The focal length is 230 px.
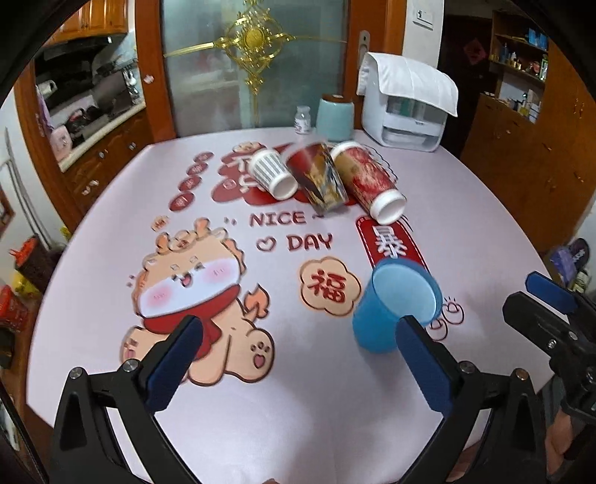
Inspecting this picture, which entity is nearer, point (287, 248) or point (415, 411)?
point (415, 411)

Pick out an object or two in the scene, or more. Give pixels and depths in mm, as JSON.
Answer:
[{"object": "white cloth", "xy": [409, 79], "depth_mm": 432}]

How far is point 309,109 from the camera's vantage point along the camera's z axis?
59.8cm

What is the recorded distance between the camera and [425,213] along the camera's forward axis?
412 millimetres

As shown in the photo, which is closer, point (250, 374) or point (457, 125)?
point (250, 374)

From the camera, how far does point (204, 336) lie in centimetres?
24.7

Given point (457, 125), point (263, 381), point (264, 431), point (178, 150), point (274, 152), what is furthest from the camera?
point (457, 125)

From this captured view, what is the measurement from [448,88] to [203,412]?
0.911 m

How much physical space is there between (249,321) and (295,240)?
144mm

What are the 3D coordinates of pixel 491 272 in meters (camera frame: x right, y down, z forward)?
(0.369, 0.038, 0.316)

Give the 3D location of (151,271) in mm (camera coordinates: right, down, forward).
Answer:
(-225, 29, 304)

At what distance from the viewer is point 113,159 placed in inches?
46.53

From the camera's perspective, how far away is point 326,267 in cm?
31.9

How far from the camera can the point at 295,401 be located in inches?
8.04

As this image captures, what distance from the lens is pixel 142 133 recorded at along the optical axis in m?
1.527

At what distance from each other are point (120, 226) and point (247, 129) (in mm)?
570

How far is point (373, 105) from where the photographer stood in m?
0.554

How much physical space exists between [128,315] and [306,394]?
0.850 ft
